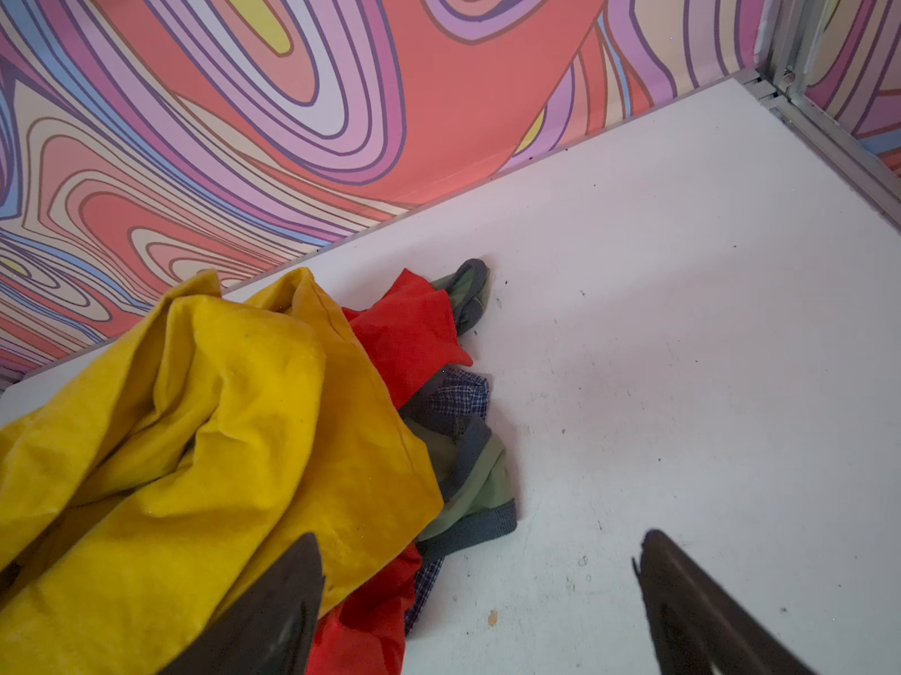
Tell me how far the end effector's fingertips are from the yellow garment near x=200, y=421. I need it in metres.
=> 0.173 m
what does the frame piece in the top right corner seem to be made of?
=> metal, probably aluminum
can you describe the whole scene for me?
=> a pile of crumpled cloth items sits on the left side of a white surface, with yellow on top and red, dark green and navy pieces poking out from under it. behind it is a panel with a swirly, colorful pattern, and a metal frame shows in the top right corner. two dark gripper fingers reach in from the bottom edge, and the right side of the surface is mostly bare apart from small specks.
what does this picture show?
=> it shows a heap of crumpled cloth on a white surface in front of a wavy patterned panel, with two dark gripper fingers at the bottom.
